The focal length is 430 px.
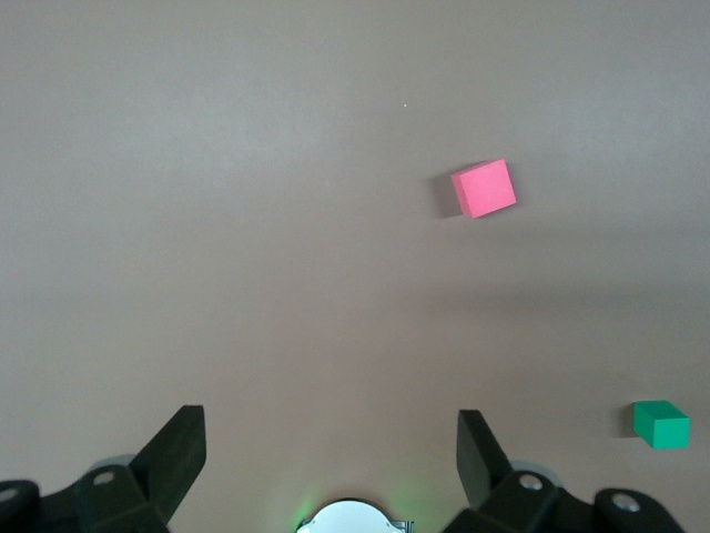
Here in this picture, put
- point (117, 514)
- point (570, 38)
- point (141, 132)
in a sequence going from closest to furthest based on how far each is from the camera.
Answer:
point (117, 514) → point (570, 38) → point (141, 132)

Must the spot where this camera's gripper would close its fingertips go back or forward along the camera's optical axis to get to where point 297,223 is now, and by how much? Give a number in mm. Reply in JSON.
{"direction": "forward", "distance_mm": 465}

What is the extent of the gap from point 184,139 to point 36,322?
0.386 meters

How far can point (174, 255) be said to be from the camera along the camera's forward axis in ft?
2.124

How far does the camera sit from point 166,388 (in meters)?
0.697

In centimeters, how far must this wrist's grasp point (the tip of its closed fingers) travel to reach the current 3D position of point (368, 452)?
59.3

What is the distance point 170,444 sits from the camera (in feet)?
0.406

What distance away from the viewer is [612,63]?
56.6cm

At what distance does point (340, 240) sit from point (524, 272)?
275 mm

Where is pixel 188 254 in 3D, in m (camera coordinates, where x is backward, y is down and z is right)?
(-0.646, -0.025, -0.257)

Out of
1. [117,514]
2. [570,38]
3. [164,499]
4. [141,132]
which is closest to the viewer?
[117,514]

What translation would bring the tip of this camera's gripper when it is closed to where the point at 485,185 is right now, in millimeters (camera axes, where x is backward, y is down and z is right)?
(-385, -171, 172)

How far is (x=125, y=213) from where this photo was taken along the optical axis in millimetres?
636

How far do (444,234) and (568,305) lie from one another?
21.7 centimetres

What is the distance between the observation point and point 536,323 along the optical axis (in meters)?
0.648

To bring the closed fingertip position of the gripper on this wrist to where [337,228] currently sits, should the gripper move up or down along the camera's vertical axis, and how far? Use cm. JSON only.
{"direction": "up", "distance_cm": 12.5}

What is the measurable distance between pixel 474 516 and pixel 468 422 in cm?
5.8

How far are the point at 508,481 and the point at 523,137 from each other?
57.2 centimetres

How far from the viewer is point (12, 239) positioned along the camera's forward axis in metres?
0.651

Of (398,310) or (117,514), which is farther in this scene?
(398,310)

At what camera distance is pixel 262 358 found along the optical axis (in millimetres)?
678

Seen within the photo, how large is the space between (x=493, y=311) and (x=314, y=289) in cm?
27.1

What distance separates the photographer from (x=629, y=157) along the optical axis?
59.1 cm

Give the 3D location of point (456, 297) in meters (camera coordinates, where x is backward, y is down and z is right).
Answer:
(-0.644, 0.039, 0.147)

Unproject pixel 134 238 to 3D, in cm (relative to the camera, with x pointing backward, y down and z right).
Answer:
(-64.4, -5.0, -33.7)

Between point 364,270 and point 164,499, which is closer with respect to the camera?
point 164,499

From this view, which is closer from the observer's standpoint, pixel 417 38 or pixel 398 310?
pixel 417 38
